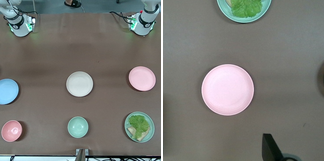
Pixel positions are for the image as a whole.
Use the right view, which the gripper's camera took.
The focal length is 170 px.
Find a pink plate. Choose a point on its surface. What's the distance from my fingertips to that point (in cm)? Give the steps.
Where the fingertips would meet: pixel (212, 144), depth ~ 16.4 cm
Pink plate: pixel (227, 89), depth ~ 66.5 cm
Ahead = object depth - fingertip depth = 66.5 - 16.4 = 50.1 cm
Right of the fingertips ~ 2.8 cm
Down from the fingertips ~ -2.3 cm
Total distance = sqrt(ahead**2 + right**2 + down**2) = sqrt(50.1**2 + 2.8**2 + (-2.3)**2) = 50.2 cm
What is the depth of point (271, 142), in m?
0.132
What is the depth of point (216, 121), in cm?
68.6
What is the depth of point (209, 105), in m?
0.661
